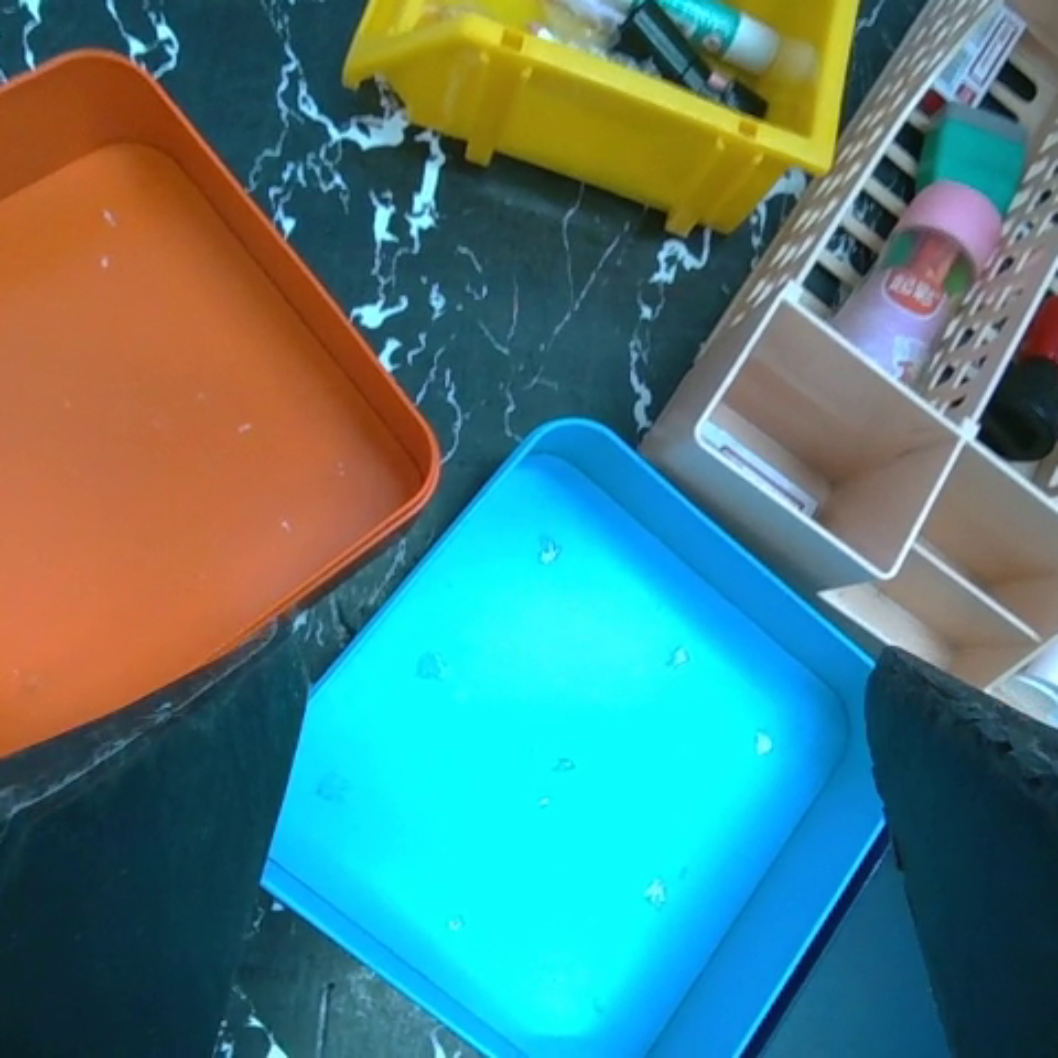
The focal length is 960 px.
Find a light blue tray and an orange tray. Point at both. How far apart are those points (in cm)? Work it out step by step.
Light blue tray: at (578, 827), depth: about 36.3 cm
Orange tray: at (54, 446), depth: about 33.3 cm
Difference in the image plane: about 23.3 cm
Depth difference = 36.3 - 33.3 = 3.0 cm
Total distance = sqrt(difference in the image plane^2 + depth difference^2) = sqrt(23.3^2 + 3.0^2) = 23.5 cm
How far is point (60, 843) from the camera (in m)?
0.082
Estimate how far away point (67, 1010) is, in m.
0.083
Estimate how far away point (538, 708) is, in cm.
36.6
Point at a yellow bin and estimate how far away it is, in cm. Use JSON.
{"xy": [494, 87], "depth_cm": 34.1}
